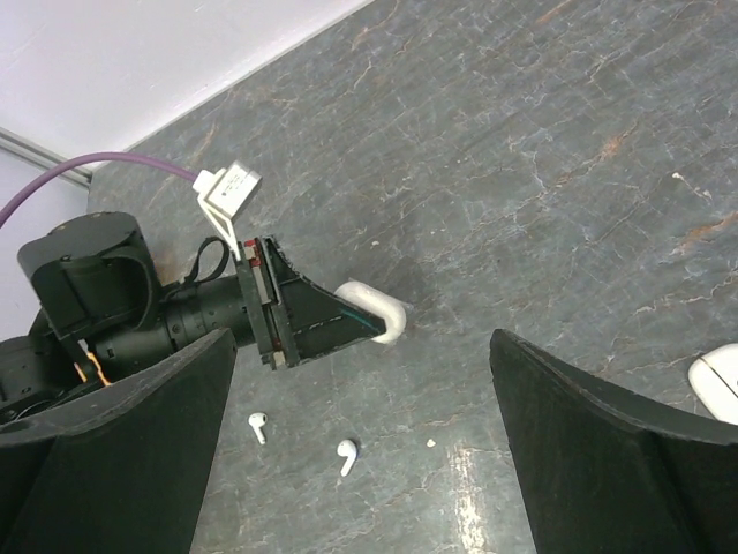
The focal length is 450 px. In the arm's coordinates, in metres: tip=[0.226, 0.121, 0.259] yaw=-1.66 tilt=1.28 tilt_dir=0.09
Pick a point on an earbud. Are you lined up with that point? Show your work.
Earbud: at (257, 420)
Going straight down, the gripper lands at: (530, 402)
Gap right in the image ~ -0.274 m
Gap up in the image ~ -0.002 m
Image right, in the arm's axes = (cos(yaw), sin(yaw)) = (cos(-1.66), sin(-1.66)) = (-0.089, -0.996)
Image up, in the arm's axes = (-sin(yaw), cos(yaw)) = (0.996, -0.089)
Move = gap right * image right + gap up * image up = -0.274 * (-0.089, -0.996) + (-0.002) * (0.996, -0.089) = (0.022, 0.273) m
New position = tip + move = (0.226, 0.121) + (0.022, 0.273) = (0.248, 0.394) m
Length of the move = sqrt(0.022**2 + 0.273**2) = 0.274 m
Lined up (within 0.02 m)? 0.274 >= 0.02, so no
